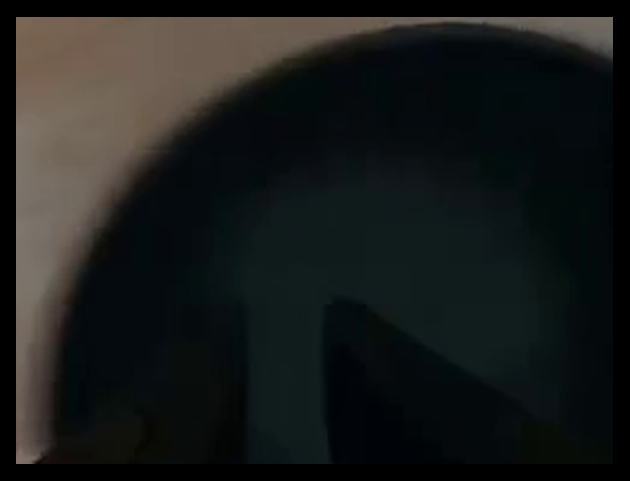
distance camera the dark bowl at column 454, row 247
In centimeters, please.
About 21.5 cm.

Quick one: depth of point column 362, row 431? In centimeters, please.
The camera is 8.7 cm from point column 362, row 431.

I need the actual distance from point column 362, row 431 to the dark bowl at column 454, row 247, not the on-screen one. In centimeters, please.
Somewhere around 13.3 cm.

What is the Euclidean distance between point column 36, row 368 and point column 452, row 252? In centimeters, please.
Somewhere around 12.3 cm.

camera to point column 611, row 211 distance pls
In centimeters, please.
Maybe 19.8 cm.

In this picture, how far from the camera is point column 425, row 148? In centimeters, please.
It's 20.6 cm away.

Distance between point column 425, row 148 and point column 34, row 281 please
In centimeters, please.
It's about 11.3 cm.

